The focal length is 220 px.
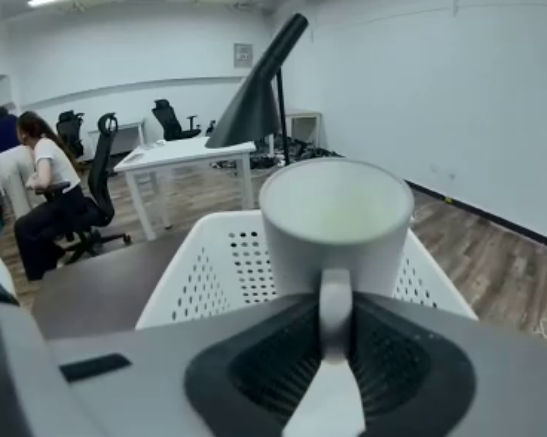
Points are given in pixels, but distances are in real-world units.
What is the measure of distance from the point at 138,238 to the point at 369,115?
10.062 ft

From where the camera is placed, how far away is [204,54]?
13.325ft

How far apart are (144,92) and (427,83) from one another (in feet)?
16.30

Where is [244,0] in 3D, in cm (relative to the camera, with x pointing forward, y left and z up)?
(349.7, 91.2, 442.5)

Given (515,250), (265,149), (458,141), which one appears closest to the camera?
(515,250)

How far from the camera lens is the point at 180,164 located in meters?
1.42

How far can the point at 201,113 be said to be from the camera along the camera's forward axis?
15.245ft

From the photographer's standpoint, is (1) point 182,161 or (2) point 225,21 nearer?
(1) point 182,161

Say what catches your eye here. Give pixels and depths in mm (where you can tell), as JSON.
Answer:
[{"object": "mug", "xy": [336, 226]}, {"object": "basket", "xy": [207, 268], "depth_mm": 295}]

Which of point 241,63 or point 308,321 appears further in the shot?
point 241,63

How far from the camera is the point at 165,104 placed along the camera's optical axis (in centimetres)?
374.1

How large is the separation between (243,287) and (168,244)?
0.36m

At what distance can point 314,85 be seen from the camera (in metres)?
3.52

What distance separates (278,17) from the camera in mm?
3889

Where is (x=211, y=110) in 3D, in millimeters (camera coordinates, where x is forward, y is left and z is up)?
(4695, 1454, 2313)

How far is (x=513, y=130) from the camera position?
1145 millimetres

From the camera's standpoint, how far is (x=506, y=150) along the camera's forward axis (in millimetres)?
1273

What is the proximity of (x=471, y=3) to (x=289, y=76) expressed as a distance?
3.67 m
